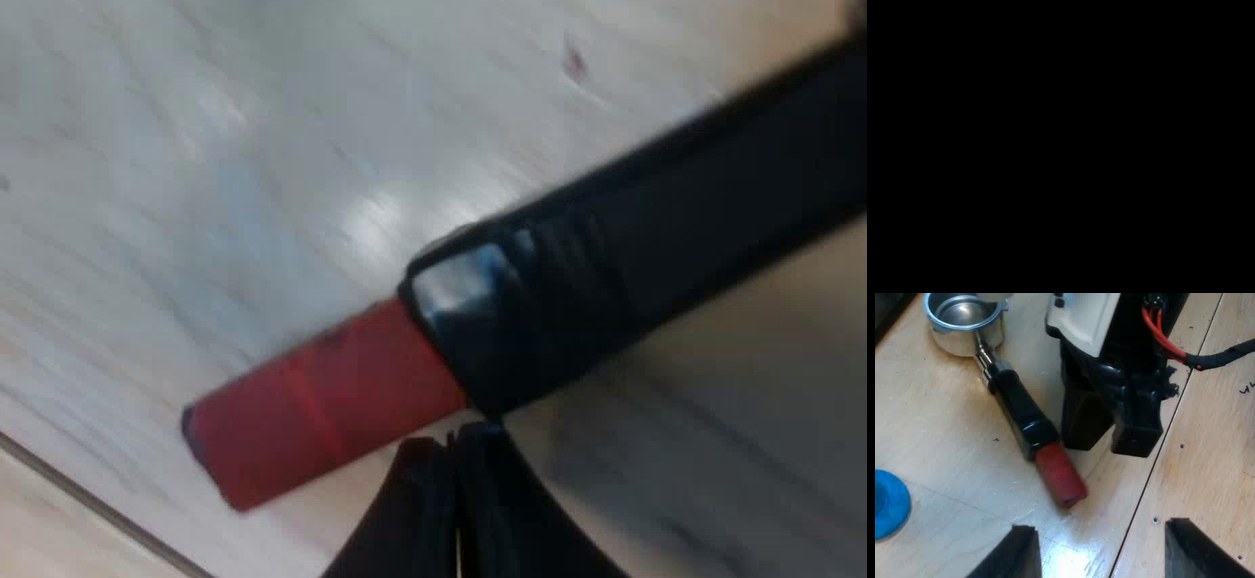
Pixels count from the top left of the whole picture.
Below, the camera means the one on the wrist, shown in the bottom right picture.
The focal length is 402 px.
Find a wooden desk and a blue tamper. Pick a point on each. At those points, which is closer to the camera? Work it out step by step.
Wooden desk: pixel (935, 433), depth ≈ 31.6 cm
Blue tamper: pixel (887, 503), depth ≈ 27.2 cm
Depths: 27.2 < 31.6
Closer to the camera: blue tamper
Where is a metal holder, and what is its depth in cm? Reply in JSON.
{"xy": [1008, 393], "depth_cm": 31.2}
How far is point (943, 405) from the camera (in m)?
0.326
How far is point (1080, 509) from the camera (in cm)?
31.1
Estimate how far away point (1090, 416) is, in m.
0.250
